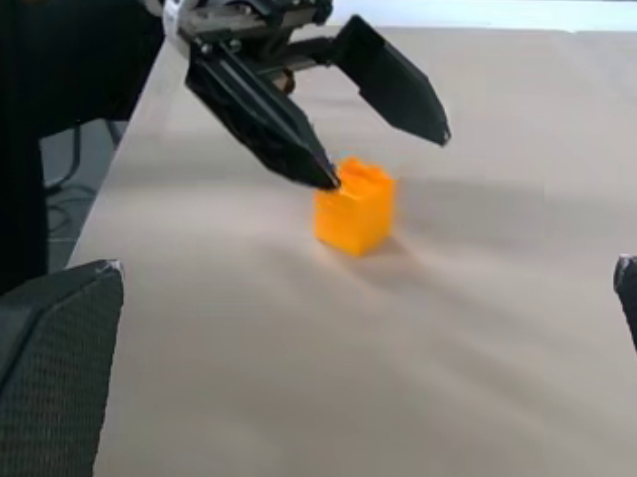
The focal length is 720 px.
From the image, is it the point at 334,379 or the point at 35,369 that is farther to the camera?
the point at 334,379

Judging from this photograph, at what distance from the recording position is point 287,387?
29.3 centimetres

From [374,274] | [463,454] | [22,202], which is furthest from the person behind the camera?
[22,202]

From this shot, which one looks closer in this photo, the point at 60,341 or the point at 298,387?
the point at 60,341

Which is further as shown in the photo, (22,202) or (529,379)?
(22,202)

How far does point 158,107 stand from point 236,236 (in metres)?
0.180

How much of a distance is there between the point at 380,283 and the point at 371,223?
31 mm

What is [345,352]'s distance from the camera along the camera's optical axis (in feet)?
1.018

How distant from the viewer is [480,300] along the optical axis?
0.342 m

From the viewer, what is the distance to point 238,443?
10.60 inches

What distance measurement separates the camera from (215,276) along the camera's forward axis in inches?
13.85

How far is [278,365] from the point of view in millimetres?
303

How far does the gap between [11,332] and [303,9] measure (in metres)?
0.246

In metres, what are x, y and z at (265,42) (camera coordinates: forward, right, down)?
(0.294, -0.022, -0.081)

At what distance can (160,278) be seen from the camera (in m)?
0.349

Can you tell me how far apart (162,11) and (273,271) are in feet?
0.437

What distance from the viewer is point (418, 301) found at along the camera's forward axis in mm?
339

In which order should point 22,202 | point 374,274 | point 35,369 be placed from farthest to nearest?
point 22,202
point 374,274
point 35,369

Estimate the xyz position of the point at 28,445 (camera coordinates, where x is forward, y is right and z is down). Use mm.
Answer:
(69, -28, 20)

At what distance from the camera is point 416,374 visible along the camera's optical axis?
11.85 inches

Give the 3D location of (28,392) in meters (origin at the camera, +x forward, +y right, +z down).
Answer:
(0.069, -0.028, 0.015)

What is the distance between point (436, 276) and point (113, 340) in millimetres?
274

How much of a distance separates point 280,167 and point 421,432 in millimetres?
114
